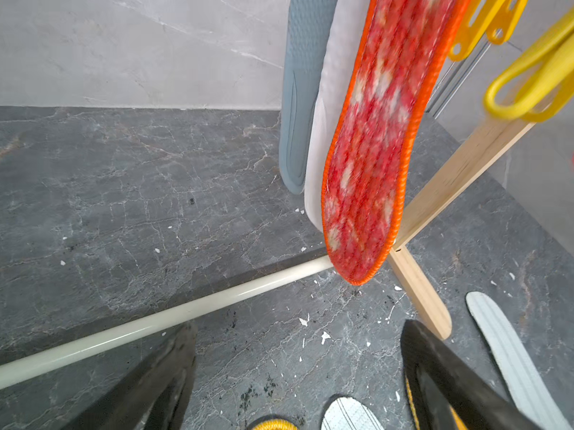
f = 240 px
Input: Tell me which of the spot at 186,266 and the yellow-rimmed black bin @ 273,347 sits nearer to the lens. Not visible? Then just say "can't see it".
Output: can't see it
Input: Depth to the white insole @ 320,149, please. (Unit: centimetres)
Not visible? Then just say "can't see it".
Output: 20.2
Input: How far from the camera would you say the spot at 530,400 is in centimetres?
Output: 24.1
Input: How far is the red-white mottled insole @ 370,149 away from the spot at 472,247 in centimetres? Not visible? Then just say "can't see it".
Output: 31.4
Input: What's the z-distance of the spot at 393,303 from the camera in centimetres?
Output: 27.3
